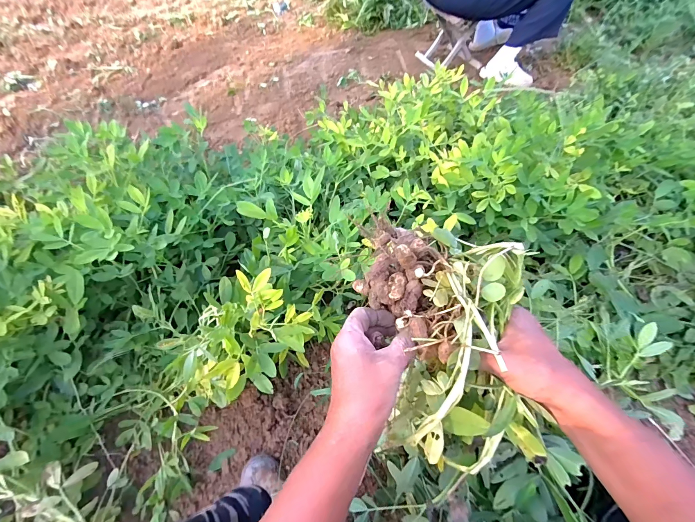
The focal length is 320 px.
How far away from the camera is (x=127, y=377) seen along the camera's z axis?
0.736 meters

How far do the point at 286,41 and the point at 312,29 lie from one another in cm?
22.5

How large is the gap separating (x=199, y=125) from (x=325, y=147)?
1.182 ft

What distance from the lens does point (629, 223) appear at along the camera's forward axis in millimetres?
695

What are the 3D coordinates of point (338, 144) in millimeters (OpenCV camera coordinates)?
(-27, -345, 963)

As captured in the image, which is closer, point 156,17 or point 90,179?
point 90,179

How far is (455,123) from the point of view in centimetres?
108.8

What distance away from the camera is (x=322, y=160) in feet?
3.029

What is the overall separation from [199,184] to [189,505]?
0.693 m

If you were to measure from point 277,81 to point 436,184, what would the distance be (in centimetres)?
124.6

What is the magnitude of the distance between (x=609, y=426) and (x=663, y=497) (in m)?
0.051

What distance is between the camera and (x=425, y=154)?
828 mm

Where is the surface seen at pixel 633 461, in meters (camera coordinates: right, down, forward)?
(0.218, 0.153, 0.248)

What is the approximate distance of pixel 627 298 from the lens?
759 mm

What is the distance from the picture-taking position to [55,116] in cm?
144.6

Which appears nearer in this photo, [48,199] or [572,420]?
[572,420]

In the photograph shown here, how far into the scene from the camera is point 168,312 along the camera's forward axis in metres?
0.761

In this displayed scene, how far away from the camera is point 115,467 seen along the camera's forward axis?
64.5 centimetres

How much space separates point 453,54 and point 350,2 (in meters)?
0.797

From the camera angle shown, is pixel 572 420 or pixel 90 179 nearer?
pixel 572 420

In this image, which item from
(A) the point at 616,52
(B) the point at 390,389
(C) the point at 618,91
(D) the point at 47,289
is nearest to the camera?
(B) the point at 390,389

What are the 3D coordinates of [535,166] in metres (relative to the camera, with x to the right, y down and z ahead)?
(0.422, -0.211, 0.727)

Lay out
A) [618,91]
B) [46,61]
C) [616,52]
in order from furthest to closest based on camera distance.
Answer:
[46,61] → [616,52] → [618,91]
